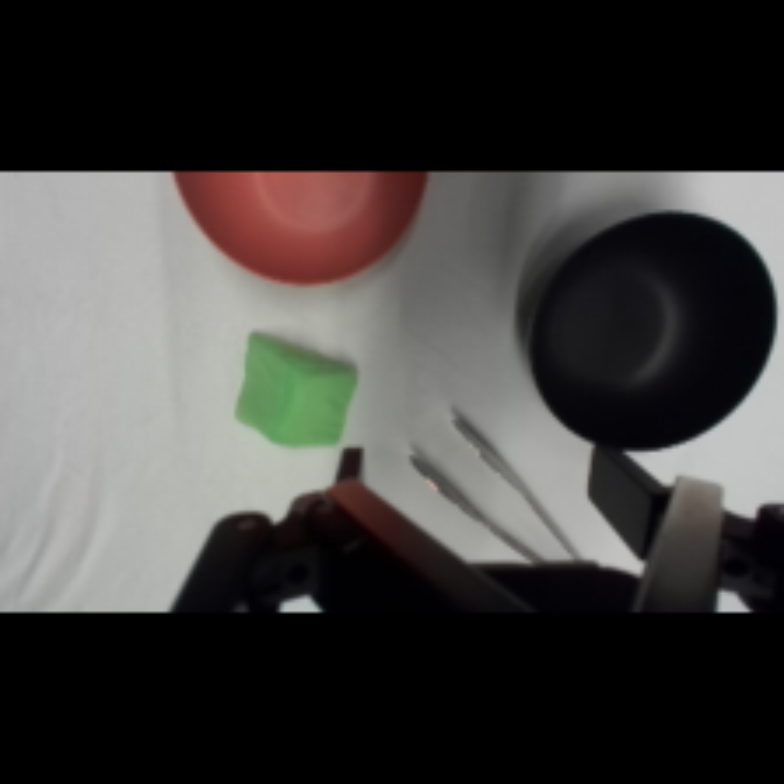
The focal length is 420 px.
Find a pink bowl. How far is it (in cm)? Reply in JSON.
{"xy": [302, 218], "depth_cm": 33.9}
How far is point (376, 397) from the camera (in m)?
0.391
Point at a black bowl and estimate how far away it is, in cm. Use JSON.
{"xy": [652, 330], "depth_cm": 36.6}
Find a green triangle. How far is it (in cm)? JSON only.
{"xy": [295, 390], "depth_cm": 33.6}
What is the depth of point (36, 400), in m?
0.390
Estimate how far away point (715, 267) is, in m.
0.322
